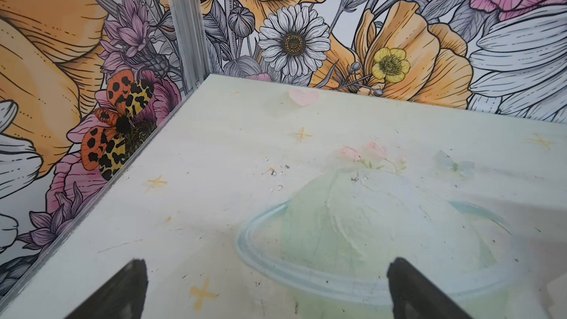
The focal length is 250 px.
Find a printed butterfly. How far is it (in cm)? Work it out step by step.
Position in the image: (109, 145)
Opposite edges: (100, 169), (144, 80)
Span in the image = sqrt((144 - 100)^2 + (169 - 80)^2) = 99 px
Real span: about 13.5 cm
Distance = focal length * real span / span in the image = 250 * 13.5 / 99 = 34.1 cm
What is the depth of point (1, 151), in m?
0.225
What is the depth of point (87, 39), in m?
0.287
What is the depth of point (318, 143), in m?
0.338
